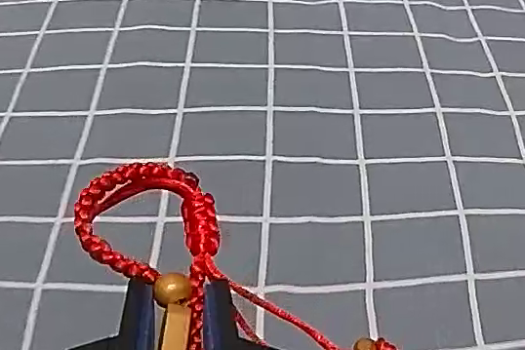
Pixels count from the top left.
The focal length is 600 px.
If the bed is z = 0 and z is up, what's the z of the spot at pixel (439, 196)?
0.0 inches

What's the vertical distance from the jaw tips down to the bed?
4.6 inches

